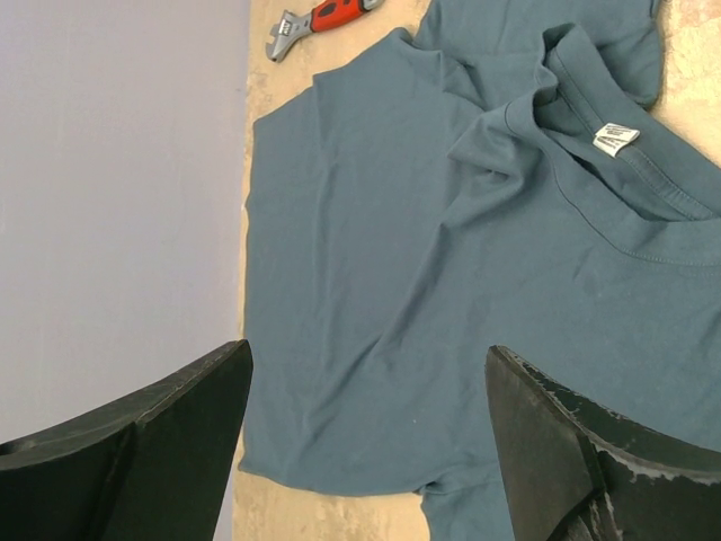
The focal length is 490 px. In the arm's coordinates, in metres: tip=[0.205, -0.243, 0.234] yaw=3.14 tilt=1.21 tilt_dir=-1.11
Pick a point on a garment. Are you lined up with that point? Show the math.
Garment: pixel (456, 233)
Going straight down, the gripper lands at: (658, 352)
Error right in the image: about -0.144 m
Error up in the image: about 0.096 m
Image right, in the arm's axes = (cos(yaw), sin(yaw)) = (cos(3.14), sin(3.14)) = (-1.000, 0.002)
Image up, in the arm's axes = (-sin(yaw), cos(yaw)) = (-0.002, -1.000)
Move = error right * image right + error up * image up = -0.144 * (-1.000, 0.002) + 0.096 * (-0.002, -1.000) = (0.144, -0.096) m
Goal = tip + move = (0.205, -0.243) + (0.144, -0.096) = (0.349, -0.339) m
Distance to move = sqrt(0.144^2 + (-0.096)^2) = 0.173 m
Lined up (within 0.02 m)? 0.173 >= 0.02, so no
